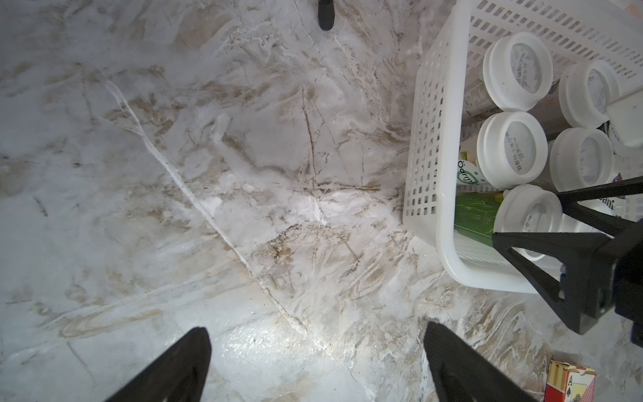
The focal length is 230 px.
[request] What is the Euclidean distance from the gripper fingertips to the basket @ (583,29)? A rough figure will do. Tell me briefly.
[reply] Approximately 37 centimeters.
